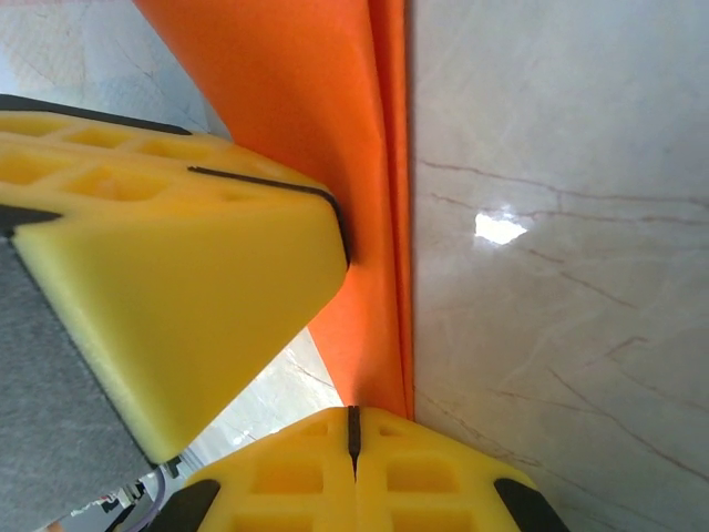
Could you estimate how far pixel [447, 390] is from the camera (centimeters)? -> Somewhere near 7.3 cm.
Let me know the depth of pixel [213, 425]. (Unit: centimeters) -> Pixel [213, 425] sits about 20.9 cm away.
Which is the more faraway one, pixel [165, 75] or pixel [302, 460]? -> Probably pixel [165, 75].
So how far away from us is pixel [382, 335] in this picture (centimeters)? -> It's roughly 7.6 cm from the lens.
depth of pixel [234, 102]
(Unit: centimeters) -> About 7.4 cm from the camera.
please estimate depth for pixel [376, 406]
(Unit: centimeters) -> Pixel [376, 406] sits about 8.9 cm away.
